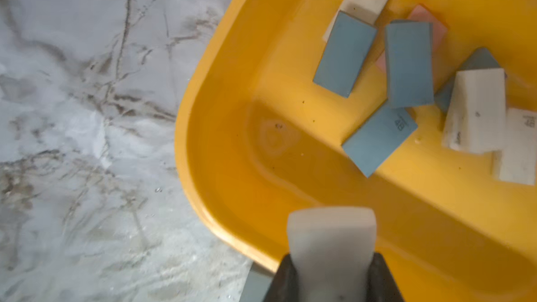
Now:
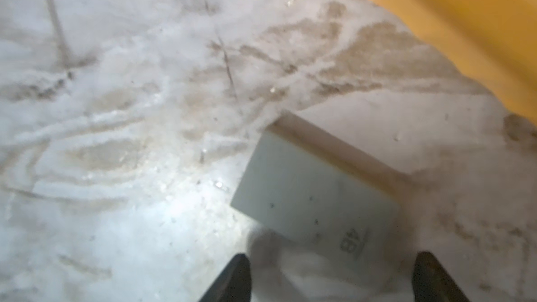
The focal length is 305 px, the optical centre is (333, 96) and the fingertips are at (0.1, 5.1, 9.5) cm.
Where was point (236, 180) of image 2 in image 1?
[238, 293]
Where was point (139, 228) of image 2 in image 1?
out of view
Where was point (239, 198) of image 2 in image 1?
out of view
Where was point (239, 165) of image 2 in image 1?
[239, 285]
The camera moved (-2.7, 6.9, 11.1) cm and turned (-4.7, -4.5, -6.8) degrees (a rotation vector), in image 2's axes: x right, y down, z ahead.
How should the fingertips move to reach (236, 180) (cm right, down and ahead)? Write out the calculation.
Same point in image 1: (238, 293)
Lens distortion: small, but non-square pixels can throw off triangulation
Depth by eye ≈ 9.7 cm
Right of the camera ≈ -3.1 cm
Down from the camera ≈ 2.5 cm
From the fingertips = (right, down, depth) - fingertips = (-3.1, 2.5, 9.7) - (0.1, 5.1, 9.5) = (-3.2, -2.6, 0.2) cm
Between the fingers? no
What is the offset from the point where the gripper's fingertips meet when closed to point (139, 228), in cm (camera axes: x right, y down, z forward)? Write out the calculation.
Same point in image 1: out of view, so can't triangulate
Depth by eye ≈ 9.9 cm
Right of the camera ≈ -6.3 cm
Down from the camera ≈ 4.0 cm
From the fingertips = (right, down, depth) - fingertips = (-6.3, 4.0, 9.9) - (0.1, 5.1, 9.5) = (-6.4, -1.1, 0.4) cm
Between the fingers? no
